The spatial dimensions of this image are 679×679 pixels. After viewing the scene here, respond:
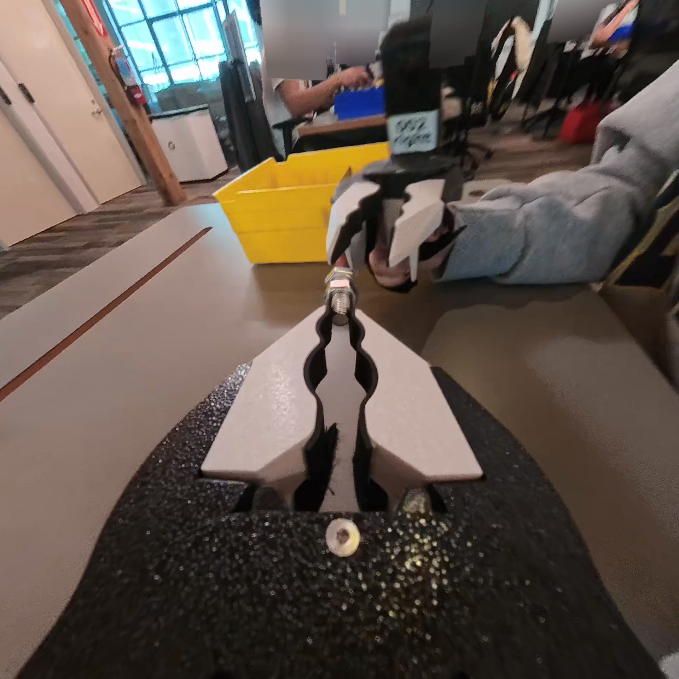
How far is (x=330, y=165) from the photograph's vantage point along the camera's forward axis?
1.622ft

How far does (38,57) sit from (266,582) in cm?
533.6

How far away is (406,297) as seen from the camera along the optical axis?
325mm

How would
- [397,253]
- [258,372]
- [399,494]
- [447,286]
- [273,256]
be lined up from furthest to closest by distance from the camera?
1. [273,256]
2. [447,286]
3. [397,253]
4. [258,372]
5. [399,494]

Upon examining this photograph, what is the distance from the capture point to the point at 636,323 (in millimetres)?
260

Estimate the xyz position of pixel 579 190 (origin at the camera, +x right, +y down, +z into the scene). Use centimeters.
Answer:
(24.5, -15.3, 29.2)

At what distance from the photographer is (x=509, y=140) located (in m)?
3.429

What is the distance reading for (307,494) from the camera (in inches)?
7.18

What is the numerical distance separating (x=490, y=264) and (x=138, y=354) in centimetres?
39.3

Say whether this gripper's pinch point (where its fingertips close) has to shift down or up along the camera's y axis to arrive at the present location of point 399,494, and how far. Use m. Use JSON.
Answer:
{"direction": "down", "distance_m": 0.054}

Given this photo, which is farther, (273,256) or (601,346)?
(273,256)

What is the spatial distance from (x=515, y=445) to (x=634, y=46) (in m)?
2.979

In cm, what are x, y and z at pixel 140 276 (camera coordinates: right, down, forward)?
(-31.8, -10.2, 45.7)

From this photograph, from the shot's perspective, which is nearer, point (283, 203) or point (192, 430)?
point (192, 430)

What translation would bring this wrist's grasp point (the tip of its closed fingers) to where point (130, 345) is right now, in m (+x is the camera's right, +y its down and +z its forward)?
(-0.239, 0.022, 0.173)

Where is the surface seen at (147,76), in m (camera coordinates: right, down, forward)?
(-2.773, -3.795, 4.118)

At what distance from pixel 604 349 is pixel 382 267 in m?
0.198

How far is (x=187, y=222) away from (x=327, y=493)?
657 mm

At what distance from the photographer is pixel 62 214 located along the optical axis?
130.77 inches

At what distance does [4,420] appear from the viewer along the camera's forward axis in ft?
0.867

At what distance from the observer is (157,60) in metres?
4.111

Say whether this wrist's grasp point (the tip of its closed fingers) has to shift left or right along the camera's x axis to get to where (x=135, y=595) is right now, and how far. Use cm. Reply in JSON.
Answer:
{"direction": "left", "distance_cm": 3.1}

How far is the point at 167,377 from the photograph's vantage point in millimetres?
279

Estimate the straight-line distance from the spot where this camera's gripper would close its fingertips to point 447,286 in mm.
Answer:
223

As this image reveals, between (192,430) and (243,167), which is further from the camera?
(243,167)

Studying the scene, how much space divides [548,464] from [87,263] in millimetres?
3114

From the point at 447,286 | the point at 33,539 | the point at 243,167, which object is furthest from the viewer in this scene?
the point at 243,167
